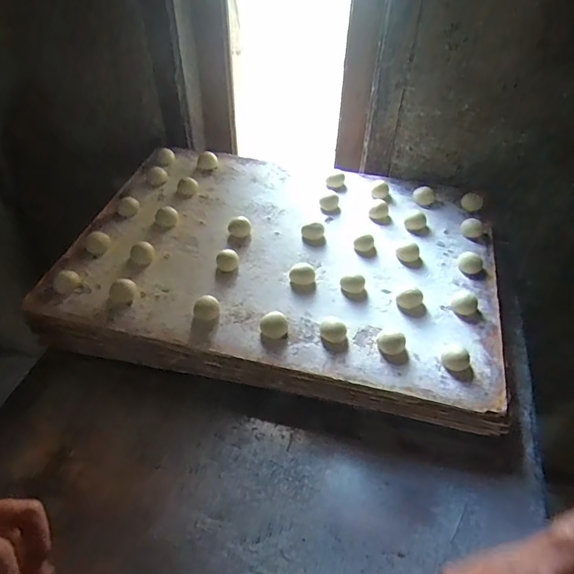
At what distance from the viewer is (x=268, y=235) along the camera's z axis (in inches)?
27.10

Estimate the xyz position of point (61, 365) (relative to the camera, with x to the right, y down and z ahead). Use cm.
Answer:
(-28.6, 9.9, 56.4)

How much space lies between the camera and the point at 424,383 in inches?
19.80

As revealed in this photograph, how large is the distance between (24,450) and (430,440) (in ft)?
1.520

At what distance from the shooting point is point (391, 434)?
1.714 feet

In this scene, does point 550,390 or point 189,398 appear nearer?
point 189,398

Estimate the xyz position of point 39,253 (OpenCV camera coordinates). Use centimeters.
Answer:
(-73.1, -9.9, 131.0)

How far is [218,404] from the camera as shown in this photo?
1.795 ft

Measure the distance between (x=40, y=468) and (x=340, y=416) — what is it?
34.2cm

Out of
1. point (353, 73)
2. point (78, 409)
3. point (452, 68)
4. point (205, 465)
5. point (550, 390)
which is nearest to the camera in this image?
point (205, 465)

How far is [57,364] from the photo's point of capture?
563mm

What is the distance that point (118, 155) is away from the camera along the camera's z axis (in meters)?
1.048

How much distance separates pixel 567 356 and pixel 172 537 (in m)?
0.924

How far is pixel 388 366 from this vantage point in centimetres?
51.6

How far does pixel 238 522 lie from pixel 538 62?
0.754 meters

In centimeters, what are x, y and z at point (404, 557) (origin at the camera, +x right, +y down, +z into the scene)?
(11.4, 26.3, 43.2)

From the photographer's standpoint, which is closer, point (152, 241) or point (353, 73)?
point (152, 241)

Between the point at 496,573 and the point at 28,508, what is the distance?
39.6cm

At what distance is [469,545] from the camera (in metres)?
0.435

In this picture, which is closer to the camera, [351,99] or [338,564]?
[338,564]

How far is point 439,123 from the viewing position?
0.745 metres

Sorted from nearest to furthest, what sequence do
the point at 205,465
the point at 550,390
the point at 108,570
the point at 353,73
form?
the point at 108,570, the point at 205,465, the point at 353,73, the point at 550,390

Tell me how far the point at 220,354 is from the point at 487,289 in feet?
1.212
